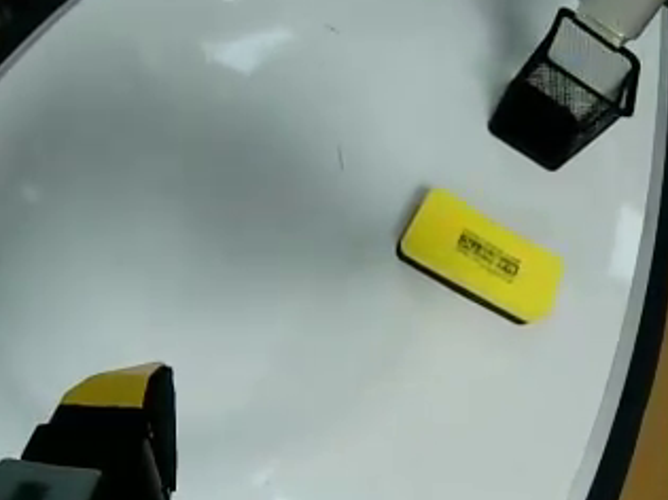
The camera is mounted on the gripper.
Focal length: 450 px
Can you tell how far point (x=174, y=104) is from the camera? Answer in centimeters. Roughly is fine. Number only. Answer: 31
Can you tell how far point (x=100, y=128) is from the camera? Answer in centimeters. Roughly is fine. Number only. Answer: 30
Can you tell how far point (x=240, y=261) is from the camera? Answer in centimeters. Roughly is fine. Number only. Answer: 29
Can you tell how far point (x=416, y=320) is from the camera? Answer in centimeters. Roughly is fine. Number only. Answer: 29
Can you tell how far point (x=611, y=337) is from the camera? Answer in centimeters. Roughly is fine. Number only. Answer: 30
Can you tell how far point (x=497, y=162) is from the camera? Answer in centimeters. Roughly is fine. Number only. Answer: 33
